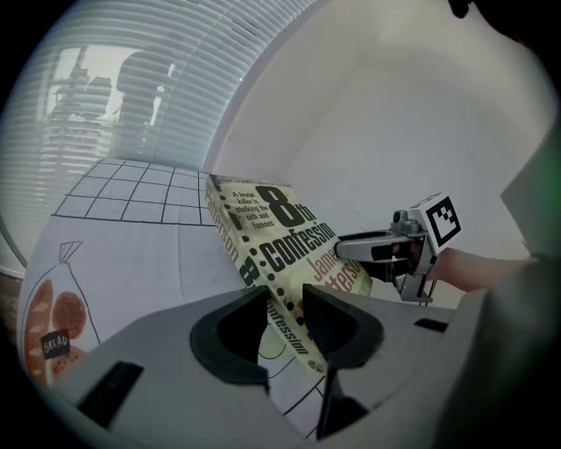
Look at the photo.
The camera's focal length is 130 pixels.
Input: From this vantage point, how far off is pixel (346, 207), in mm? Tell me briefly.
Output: From the lens, pixel (346, 207) is about 357 mm away.
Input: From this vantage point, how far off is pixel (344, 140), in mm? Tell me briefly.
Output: From the lens, pixel (344, 140) is about 360 mm away.
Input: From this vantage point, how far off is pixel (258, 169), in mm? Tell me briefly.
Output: From the lens, pixel (258, 169) is about 440 mm away.
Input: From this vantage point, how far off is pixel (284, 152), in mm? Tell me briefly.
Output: From the lens, pixel (284, 152) is about 443 mm away.
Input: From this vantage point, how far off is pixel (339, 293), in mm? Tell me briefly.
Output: From the lens, pixel (339, 293) is about 74 mm away.
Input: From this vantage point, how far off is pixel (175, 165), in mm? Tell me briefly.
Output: From the lens, pixel (175, 165) is about 295 mm away.
